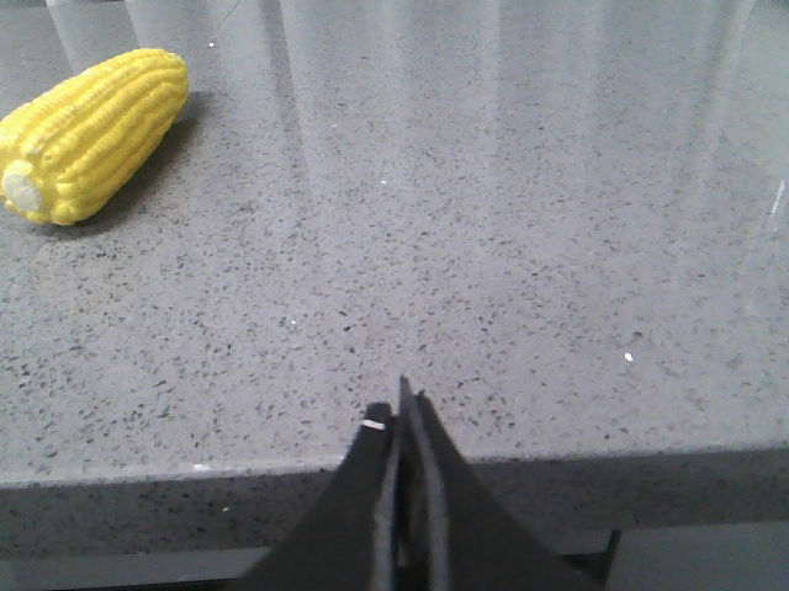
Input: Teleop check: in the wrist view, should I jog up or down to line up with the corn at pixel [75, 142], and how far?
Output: Target offset 0.035 metres up.
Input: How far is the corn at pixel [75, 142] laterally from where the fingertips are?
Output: 0.136 metres to the left.
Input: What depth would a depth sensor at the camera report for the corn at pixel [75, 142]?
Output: It's 0.257 metres away.
